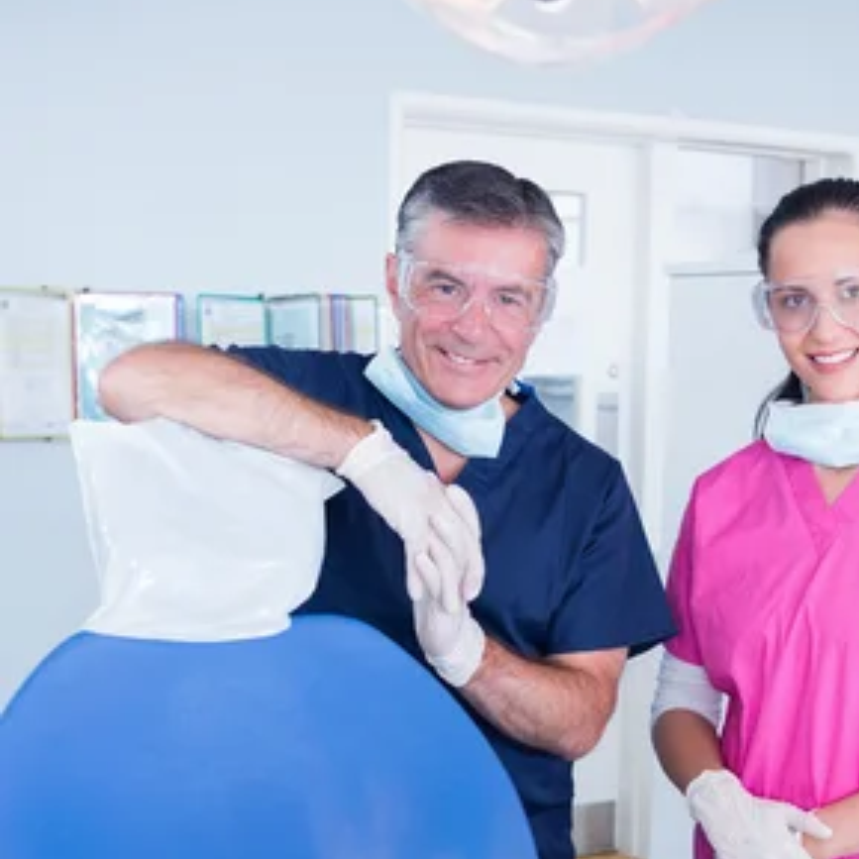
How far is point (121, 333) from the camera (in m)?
3.01
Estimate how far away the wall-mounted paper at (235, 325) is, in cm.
310.5
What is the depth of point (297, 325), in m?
3.14
